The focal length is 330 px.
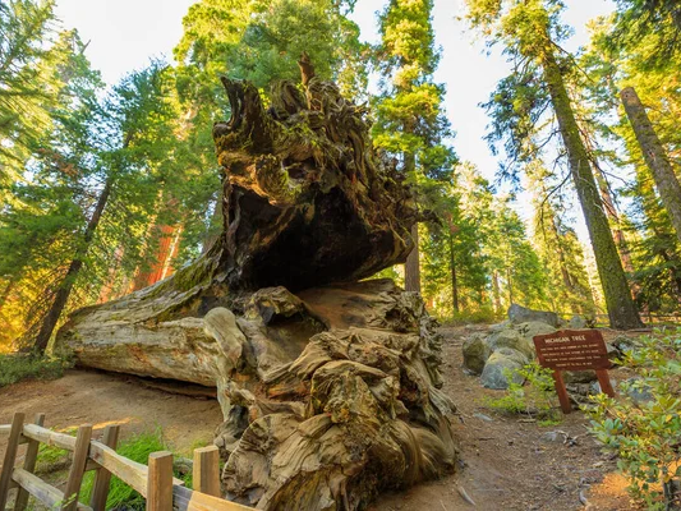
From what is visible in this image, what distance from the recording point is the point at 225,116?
12848mm

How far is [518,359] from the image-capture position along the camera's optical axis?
712 cm

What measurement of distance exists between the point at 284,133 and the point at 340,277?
2990 millimetres

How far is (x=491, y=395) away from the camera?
6.40 m

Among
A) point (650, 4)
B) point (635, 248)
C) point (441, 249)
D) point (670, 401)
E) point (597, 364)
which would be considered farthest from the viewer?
point (441, 249)

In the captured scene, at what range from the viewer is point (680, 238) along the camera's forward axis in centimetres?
814

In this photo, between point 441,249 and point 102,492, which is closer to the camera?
point 102,492

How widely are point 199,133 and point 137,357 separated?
9.22 m

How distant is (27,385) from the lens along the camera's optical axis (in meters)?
7.04

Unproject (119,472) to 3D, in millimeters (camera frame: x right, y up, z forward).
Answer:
(-1714, -1680, 2559)

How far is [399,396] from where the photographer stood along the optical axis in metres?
3.80

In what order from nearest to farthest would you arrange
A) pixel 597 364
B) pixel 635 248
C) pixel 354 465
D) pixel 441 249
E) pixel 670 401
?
pixel 670 401 → pixel 354 465 → pixel 597 364 → pixel 635 248 → pixel 441 249

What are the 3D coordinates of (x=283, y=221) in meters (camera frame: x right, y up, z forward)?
(-0.84, 0.50, 4.79)

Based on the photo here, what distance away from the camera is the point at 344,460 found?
270 cm

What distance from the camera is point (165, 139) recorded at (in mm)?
10250

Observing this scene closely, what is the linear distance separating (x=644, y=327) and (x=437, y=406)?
781cm

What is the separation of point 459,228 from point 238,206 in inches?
541

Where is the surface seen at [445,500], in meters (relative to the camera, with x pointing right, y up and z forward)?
(1.02, -2.37, 3.13)

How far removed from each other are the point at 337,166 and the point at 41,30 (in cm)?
1590

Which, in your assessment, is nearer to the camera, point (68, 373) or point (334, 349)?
point (334, 349)

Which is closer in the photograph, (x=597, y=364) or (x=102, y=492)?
(x=102, y=492)

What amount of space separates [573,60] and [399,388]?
12.7m

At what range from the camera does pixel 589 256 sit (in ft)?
98.5
